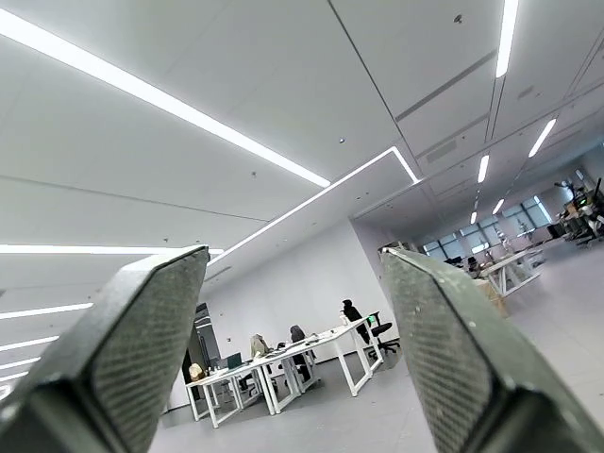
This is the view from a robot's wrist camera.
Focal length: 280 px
How far from the camera would you say pixel (x=488, y=405) is? Tell me briefly.
Maybe 0.049 metres.
How far does the camera sit from pixel (x=199, y=283)? Tell me briefly.
Somewhere near 0.093 metres.
Camera distance of pixel (x=138, y=339)? Tell me briefly.
0.062 metres or so.
Can you estimate how far pixel (x=199, y=283) is from pixel (x=162, y=343)? Answer in a sentence.
It comes to 0.025 metres.
For this image, determine the depth of pixel (x=466, y=289). Answer in a sentence.
Pixel (x=466, y=289) sits about 0.063 metres away.
